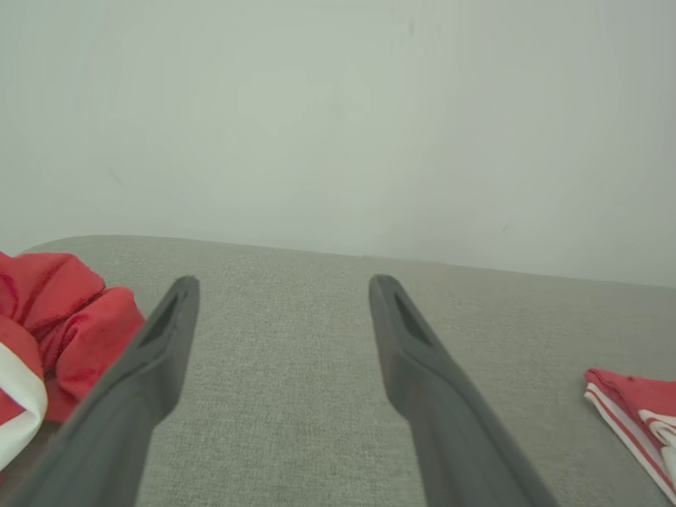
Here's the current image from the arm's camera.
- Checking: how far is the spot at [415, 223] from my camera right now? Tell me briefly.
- 64.6 centimetres.
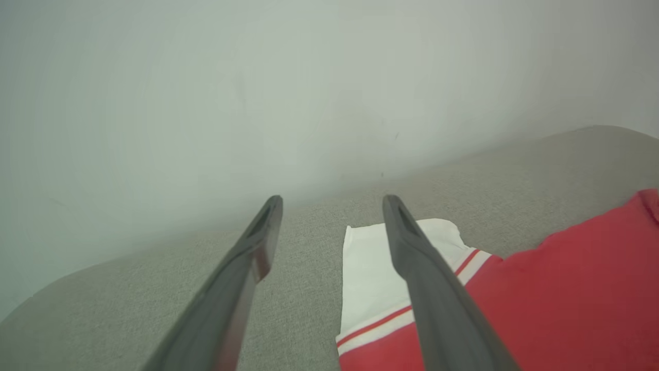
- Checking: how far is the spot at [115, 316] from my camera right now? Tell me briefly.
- 24.8 centimetres.
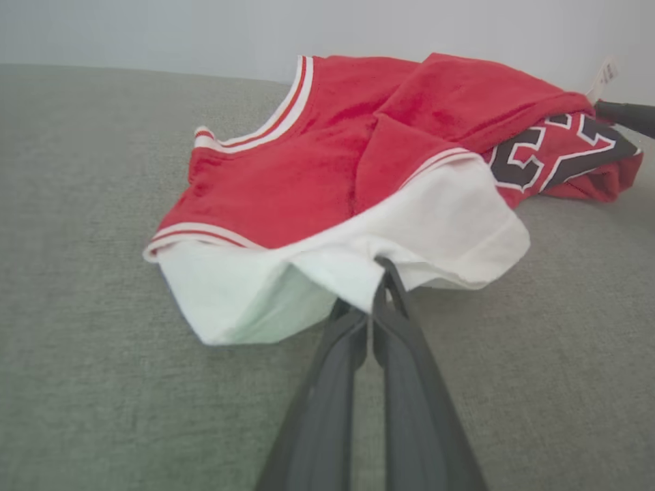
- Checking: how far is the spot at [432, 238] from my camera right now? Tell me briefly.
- 13.5 centimetres.
